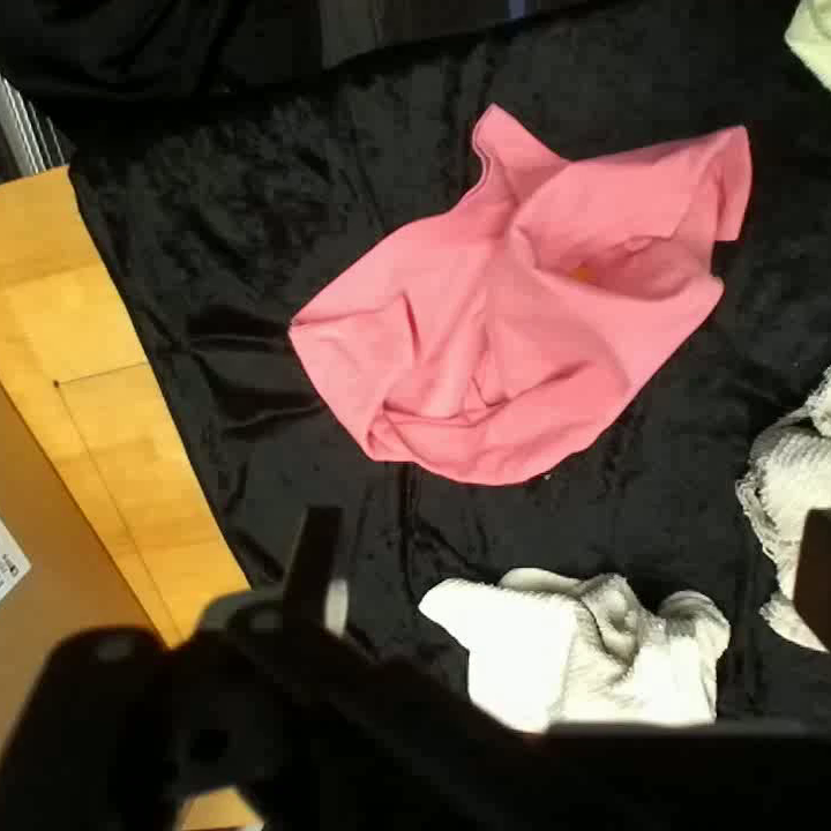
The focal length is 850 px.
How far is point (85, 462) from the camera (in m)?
0.657
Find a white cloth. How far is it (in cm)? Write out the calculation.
Location: (578, 659)
Endpoints: (468, 649), (724, 649)
Size in pixels = 724 − 468 = 256 px
Actual size ≈ 18.6 cm
Distance from the camera = focal length × actual size / size in pixels = 850 × 18.6 / 256 = 61.8 cm
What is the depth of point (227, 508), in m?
0.652
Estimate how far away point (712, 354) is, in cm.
55.0
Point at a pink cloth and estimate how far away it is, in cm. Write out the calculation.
Location: (486, 338)
Endpoints: (371, 457), (663, 143)
Size in pixels = √((663 − 371)² + (457 − 143)²) = 429 px
Actual size ≈ 26.3 cm
Distance from the camera = focal length × actual size / size in pixels = 850 × 26.3 / 429 = 52.1 cm
